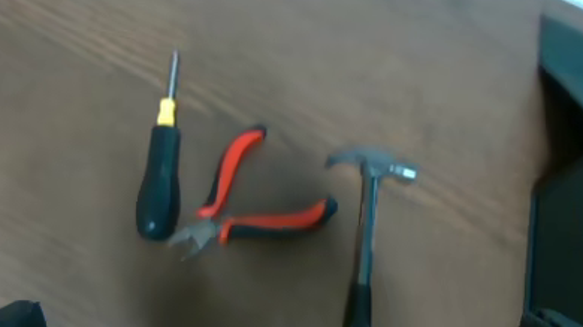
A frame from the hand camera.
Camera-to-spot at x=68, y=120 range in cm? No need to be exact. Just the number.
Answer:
32
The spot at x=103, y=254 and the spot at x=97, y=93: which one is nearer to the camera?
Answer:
spot at x=103, y=254
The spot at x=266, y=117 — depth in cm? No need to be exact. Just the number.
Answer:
36
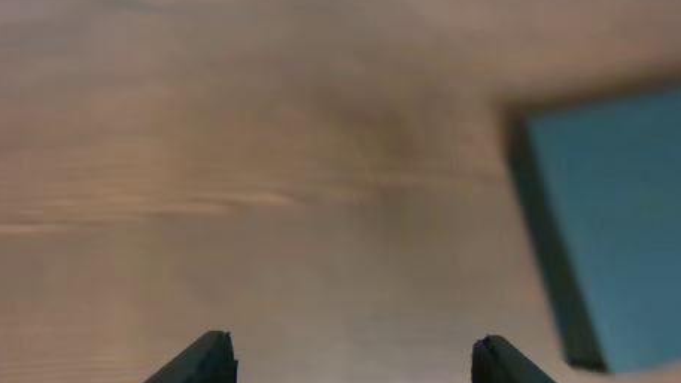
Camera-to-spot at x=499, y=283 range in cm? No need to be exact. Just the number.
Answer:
40
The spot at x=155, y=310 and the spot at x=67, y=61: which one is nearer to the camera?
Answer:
spot at x=155, y=310
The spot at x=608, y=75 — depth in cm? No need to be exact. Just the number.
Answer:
45
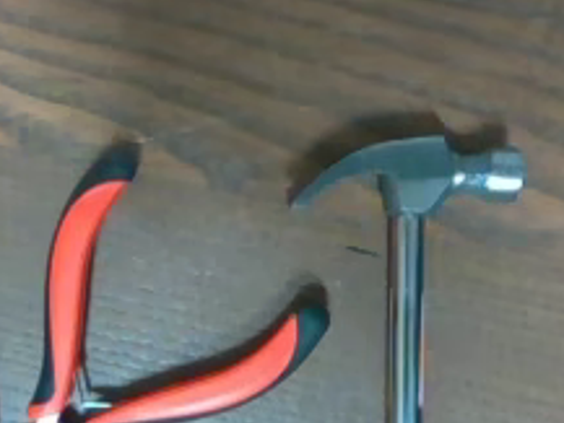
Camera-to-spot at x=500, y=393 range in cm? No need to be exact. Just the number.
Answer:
26
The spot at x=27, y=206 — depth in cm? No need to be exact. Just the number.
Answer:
25
